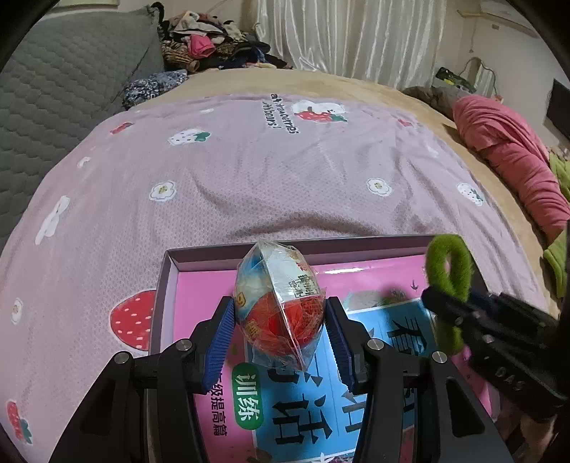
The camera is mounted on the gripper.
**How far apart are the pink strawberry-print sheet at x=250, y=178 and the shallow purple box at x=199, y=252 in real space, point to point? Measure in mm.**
120 millimetres

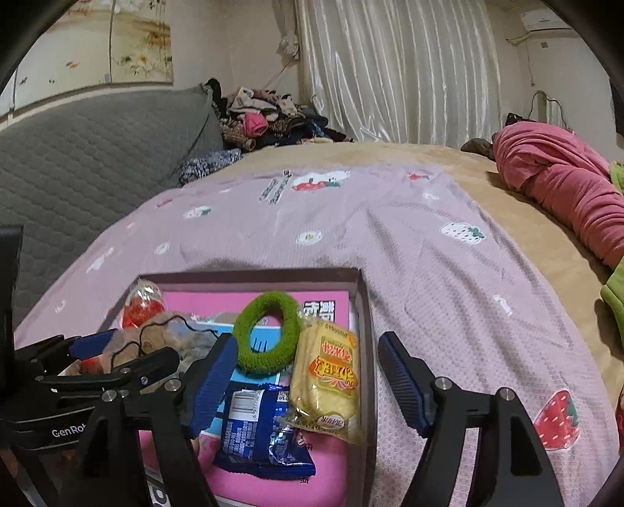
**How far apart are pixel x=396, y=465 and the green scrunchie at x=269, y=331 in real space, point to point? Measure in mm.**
162 millimetres

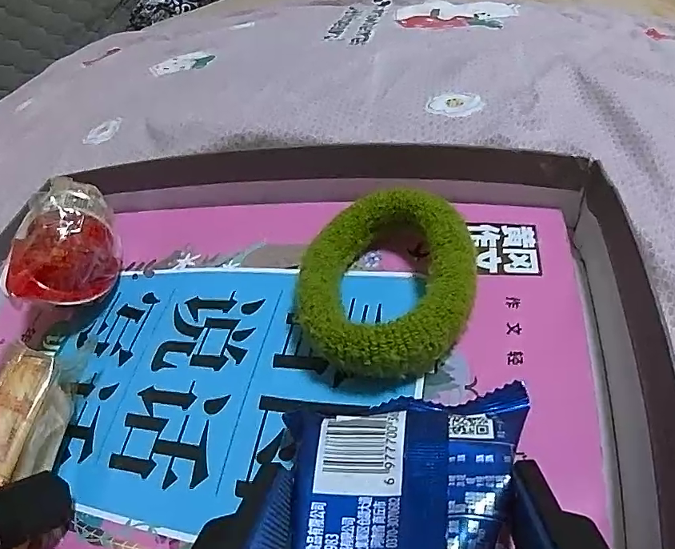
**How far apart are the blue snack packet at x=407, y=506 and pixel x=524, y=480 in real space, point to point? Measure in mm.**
28 millimetres

